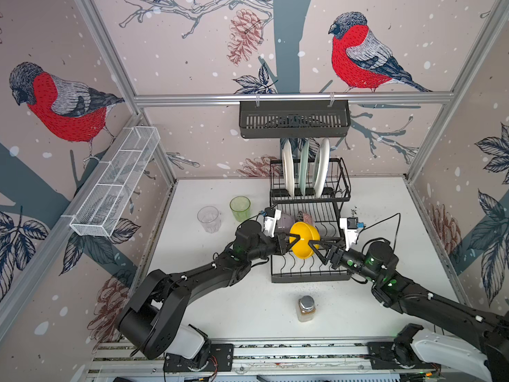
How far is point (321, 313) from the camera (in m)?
0.836
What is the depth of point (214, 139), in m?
1.104
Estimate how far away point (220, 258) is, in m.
0.645
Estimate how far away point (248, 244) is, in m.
0.672
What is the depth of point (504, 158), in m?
0.730
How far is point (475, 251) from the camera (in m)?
0.855
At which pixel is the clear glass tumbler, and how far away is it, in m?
(209, 216), 1.049 m
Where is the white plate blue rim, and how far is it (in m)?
(321, 170), 0.770 m
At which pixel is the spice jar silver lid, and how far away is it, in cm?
(306, 310), 73.4 cm
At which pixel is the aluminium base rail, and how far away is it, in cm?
(323, 356), 76.1 cm
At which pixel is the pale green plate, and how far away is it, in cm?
(304, 160), 77.7 cm
